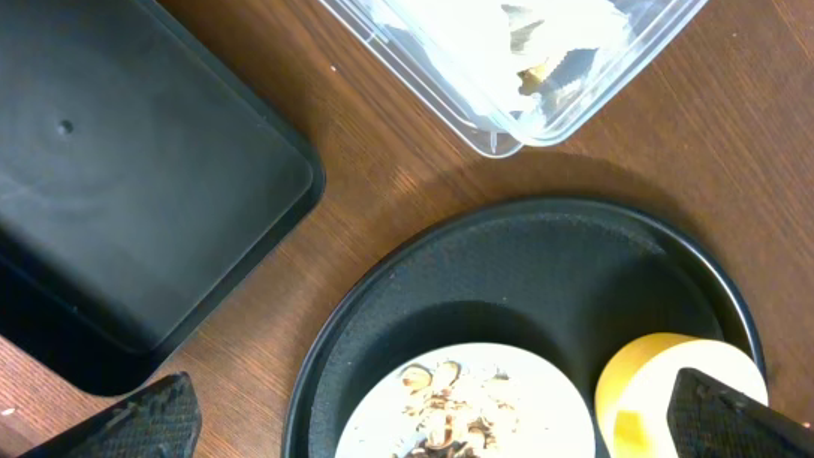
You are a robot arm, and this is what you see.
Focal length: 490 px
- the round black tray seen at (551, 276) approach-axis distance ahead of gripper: 22.5 centimeters
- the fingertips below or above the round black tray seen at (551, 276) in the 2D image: Below
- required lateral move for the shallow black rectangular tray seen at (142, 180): Left
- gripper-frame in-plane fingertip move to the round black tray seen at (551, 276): Right: 8.0 centimeters; down: 11.3 centimeters
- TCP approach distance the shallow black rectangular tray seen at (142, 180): 20.3 centimeters
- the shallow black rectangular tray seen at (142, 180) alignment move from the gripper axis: Left: 17.9 centimeters; down: 3.2 centimeters
